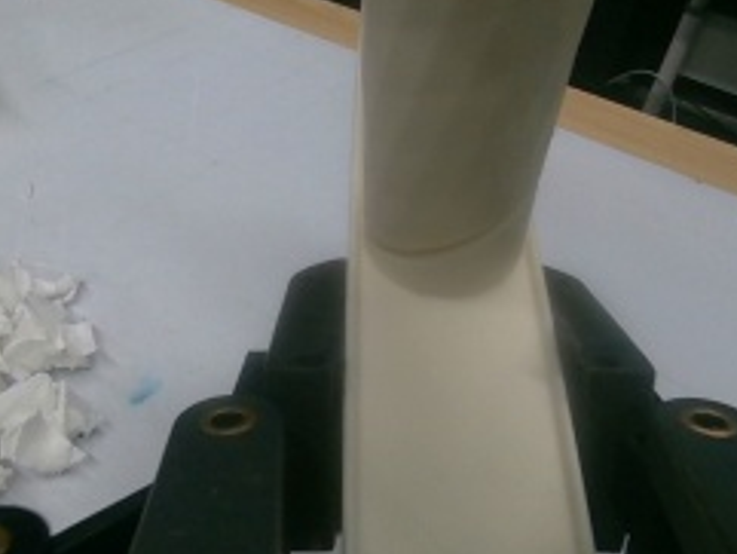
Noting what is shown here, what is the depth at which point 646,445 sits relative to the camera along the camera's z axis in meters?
0.071

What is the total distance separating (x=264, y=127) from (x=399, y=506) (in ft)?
0.985

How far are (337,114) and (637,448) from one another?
0.317 metres

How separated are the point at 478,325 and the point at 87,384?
6.77 inches

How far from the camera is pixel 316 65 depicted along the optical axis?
0.408 m

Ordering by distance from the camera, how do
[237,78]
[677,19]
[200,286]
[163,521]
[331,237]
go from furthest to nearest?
[677,19], [237,78], [331,237], [200,286], [163,521]

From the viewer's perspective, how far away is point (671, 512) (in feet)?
0.208

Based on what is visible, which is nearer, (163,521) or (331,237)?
(163,521)

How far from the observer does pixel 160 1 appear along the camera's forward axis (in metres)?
0.456

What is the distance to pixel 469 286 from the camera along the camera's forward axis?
9.3cm

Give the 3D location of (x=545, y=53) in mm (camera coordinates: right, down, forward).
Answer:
(20, -25, 74)

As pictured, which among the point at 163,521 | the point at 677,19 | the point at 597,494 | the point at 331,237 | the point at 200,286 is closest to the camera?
the point at 163,521

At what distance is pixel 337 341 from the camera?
0.086 meters

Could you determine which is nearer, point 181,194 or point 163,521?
point 163,521

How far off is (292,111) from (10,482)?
0.777 feet

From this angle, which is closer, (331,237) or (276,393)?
(276,393)

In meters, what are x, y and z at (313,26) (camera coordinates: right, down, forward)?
(-0.040, -0.181, 0.486)

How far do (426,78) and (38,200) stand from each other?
0.851 feet

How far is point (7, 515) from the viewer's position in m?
0.061

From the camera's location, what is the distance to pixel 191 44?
41.2cm

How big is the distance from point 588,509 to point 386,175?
0.049 metres

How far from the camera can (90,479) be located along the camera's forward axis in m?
0.195

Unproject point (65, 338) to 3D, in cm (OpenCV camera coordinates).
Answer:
(-10.6, 2.1, 23.2)
